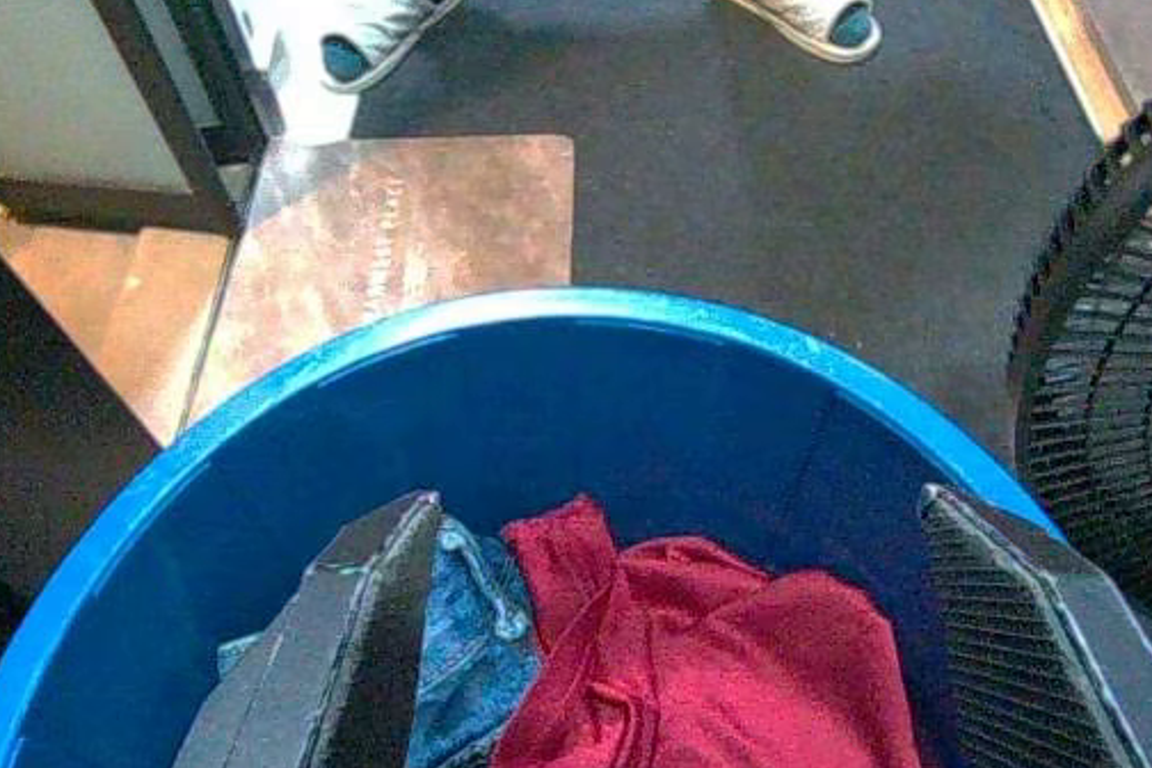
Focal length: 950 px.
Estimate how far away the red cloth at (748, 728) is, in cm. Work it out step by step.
Physical size ≈ 14.1 cm
Endpoints: (508, 728), (910, 728)
Size in pixels = 910 - 508 = 402 px
Depth = focal length · physical size / size in pixels = 950 · 14.1 / 402 = 33.3 cm
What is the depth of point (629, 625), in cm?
38.6
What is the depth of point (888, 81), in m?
1.166
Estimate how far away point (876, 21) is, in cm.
123.2
